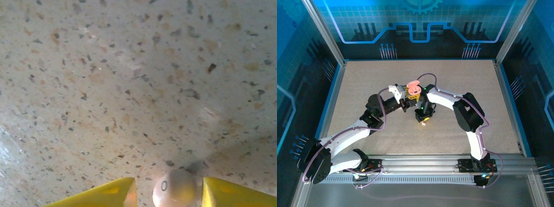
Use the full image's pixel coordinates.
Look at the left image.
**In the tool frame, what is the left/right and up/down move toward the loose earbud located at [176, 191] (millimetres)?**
3 right, 4 down

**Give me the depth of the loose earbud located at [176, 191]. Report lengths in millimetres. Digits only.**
97

